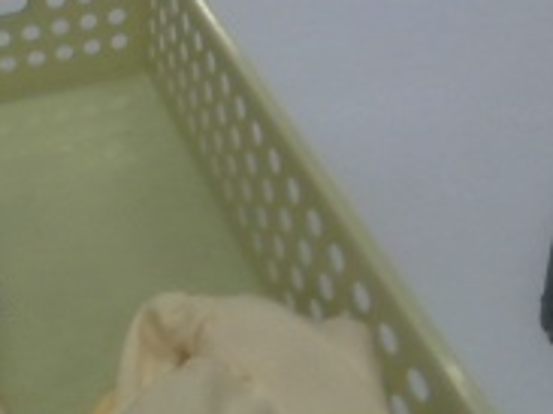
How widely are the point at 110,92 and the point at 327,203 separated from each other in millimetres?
184

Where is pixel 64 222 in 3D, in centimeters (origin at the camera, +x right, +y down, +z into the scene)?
(-9.6, 0.7, 28.9)

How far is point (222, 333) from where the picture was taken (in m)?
0.205

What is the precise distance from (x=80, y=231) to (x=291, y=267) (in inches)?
4.09

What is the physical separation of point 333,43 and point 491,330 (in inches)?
7.85

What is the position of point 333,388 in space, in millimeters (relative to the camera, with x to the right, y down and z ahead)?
(15, 50, 185)

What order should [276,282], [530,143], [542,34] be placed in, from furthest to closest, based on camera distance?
1. [542,34]
2. [530,143]
3. [276,282]

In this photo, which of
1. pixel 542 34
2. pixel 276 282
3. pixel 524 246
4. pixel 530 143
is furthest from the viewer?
pixel 542 34

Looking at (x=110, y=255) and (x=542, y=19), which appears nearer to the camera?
(x=110, y=255)

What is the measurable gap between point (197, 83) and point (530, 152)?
0.183 meters

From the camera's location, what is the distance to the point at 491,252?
1.019 ft

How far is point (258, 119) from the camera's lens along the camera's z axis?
0.786 ft

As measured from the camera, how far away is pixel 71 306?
0.263 m

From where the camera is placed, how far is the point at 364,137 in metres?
0.351

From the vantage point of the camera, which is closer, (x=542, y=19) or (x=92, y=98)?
(x=92, y=98)

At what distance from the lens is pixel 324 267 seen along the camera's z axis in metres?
0.219

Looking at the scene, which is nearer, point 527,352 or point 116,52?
point 527,352

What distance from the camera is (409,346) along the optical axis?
18.5 cm

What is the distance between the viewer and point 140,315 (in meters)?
0.226

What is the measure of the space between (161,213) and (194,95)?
0.056 m

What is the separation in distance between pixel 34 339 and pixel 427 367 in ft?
0.501

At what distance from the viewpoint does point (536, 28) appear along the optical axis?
1.436 feet

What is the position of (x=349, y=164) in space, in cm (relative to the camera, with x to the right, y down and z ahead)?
(3.5, -2.2, 33.7)
